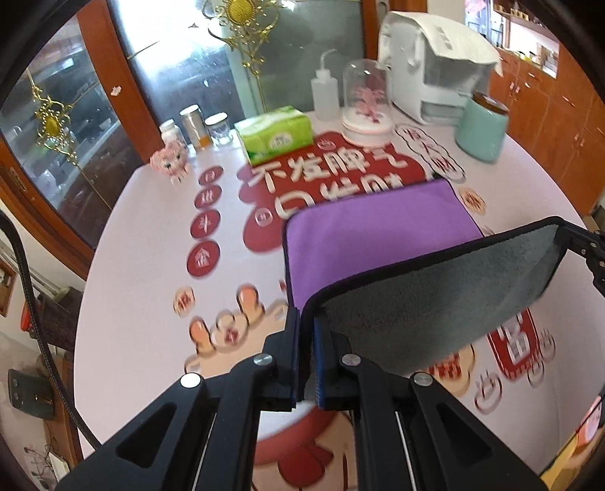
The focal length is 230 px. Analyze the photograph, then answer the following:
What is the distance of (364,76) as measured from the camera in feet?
1.013

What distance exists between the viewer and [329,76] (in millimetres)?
409

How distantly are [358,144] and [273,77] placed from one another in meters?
0.322

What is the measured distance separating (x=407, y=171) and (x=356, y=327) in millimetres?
335

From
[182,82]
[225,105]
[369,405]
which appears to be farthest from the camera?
[225,105]

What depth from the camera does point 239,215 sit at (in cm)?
35.0

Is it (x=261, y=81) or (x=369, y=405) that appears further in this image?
(x=261, y=81)

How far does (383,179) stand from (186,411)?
0.388 metres

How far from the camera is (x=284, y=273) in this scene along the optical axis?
0.283 meters

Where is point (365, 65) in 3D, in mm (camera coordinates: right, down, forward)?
(115, -339, 298)

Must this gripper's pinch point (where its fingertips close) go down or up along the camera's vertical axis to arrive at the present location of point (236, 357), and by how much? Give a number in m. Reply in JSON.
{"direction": "down", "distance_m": 0.078}

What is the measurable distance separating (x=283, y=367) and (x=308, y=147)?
43.8 centimetres

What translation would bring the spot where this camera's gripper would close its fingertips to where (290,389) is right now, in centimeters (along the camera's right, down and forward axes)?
(-0.3, 0.8, -6.5)

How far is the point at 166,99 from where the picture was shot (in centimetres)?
43.6

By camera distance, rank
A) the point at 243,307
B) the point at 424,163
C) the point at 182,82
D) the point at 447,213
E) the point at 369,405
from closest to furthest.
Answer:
the point at 369,405
the point at 243,307
the point at 447,213
the point at 424,163
the point at 182,82

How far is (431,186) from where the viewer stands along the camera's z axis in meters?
0.321

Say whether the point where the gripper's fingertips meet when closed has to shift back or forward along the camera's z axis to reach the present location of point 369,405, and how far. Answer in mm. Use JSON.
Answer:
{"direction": "back", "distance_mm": 77}

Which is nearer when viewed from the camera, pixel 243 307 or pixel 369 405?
pixel 369 405

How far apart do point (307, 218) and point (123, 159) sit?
71.29 inches

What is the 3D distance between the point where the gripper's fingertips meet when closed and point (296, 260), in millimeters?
157

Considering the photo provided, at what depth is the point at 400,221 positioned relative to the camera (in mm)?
295

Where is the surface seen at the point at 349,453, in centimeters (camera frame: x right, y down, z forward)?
(4.8, 19.3, 16.3)

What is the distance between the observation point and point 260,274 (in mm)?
286

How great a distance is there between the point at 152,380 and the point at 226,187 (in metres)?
0.336

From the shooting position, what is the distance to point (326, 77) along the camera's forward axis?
0.410 m

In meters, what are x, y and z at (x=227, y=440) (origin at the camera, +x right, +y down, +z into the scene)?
(-0.017, 0.044, 0.040)

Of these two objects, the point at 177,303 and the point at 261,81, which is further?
the point at 261,81
